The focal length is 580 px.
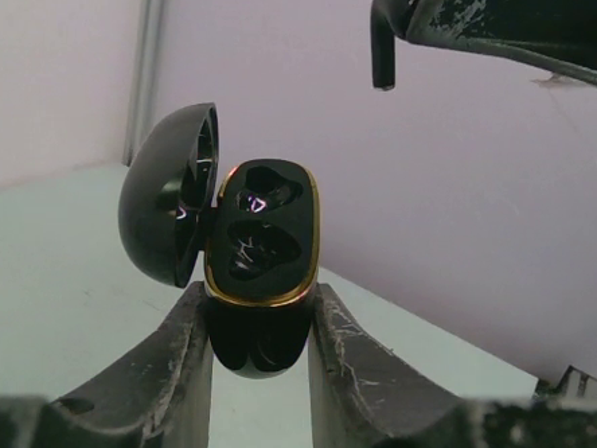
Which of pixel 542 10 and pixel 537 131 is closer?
pixel 542 10

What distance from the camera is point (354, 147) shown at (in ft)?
2.572

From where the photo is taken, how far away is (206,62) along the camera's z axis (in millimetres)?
861

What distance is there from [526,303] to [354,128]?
31.2 cm

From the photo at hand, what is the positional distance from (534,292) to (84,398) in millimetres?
720

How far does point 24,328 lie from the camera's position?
55.1 cm

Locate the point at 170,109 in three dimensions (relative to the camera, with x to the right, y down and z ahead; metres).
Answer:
(-0.208, -0.184, 0.922)

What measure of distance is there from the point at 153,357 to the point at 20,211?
0.729 m

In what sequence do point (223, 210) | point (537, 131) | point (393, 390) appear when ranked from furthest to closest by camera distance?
point (537, 131), point (223, 210), point (393, 390)

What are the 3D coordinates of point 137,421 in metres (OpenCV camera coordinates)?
(-0.019, 0.023, 0.066)

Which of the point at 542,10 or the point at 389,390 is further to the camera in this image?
the point at 542,10

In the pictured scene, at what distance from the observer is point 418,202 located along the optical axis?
760 mm

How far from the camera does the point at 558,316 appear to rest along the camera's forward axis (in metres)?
0.715

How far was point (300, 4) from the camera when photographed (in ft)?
2.502

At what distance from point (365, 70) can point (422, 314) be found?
0.336 m

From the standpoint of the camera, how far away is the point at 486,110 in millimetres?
687

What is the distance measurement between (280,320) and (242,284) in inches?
0.40

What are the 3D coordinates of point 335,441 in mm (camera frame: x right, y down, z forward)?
(5, 31, 82)

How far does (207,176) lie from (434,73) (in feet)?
2.067

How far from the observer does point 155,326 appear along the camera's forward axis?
0.605 metres

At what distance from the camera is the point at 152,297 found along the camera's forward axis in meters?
0.648

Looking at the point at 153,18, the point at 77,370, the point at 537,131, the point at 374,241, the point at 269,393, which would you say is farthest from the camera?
the point at 153,18
